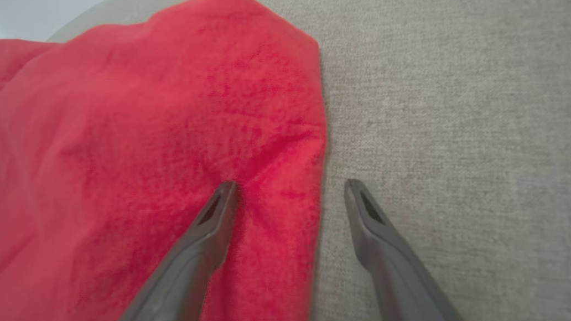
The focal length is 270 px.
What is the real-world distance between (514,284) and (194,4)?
0.486ft

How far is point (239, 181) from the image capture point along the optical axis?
4.45 inches

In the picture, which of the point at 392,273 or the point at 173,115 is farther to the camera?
the point at 173,115

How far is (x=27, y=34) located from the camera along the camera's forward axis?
81.8 cm

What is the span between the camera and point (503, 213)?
73mm

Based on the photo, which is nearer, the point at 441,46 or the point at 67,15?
the point at 441,46

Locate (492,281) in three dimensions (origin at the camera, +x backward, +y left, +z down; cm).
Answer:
(-6.7, -5.6, 3.3)

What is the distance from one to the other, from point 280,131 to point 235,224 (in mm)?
41

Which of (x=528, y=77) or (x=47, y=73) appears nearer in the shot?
(x=528, y=77)

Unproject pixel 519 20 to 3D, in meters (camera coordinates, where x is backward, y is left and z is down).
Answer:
(-0.103, -0.093, -0.056)

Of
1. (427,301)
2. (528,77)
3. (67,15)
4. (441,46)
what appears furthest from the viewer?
(67,15)

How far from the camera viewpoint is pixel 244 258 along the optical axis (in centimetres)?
10.0

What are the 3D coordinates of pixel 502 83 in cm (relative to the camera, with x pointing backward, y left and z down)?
(-9.3, -7.7, -2.8)

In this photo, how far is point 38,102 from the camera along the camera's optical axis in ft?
0.39

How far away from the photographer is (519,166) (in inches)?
3.06

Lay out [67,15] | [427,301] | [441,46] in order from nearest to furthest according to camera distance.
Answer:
[427,301], [441,46], [67,15]

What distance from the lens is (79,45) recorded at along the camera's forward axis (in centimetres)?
13.1

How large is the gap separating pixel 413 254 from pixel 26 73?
185 mm

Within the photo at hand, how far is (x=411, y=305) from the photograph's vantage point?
0.06 metres

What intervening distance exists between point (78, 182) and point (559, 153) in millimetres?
162

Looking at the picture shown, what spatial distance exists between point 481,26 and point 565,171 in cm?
6.9

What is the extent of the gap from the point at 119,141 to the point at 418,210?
4.29 inches

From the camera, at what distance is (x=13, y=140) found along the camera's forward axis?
0.403ft
